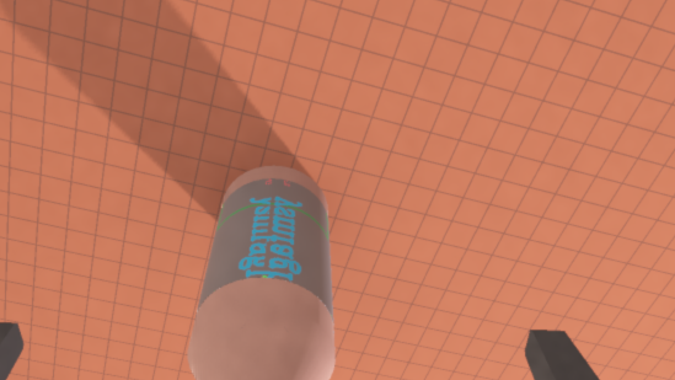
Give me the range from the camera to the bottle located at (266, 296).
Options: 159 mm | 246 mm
246 mm
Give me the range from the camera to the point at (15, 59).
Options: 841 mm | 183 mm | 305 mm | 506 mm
305 mm
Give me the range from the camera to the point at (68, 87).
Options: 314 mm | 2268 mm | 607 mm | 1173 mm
314 mm
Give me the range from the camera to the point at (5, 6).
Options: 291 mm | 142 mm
291 mm
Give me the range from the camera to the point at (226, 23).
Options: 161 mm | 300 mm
300 mm
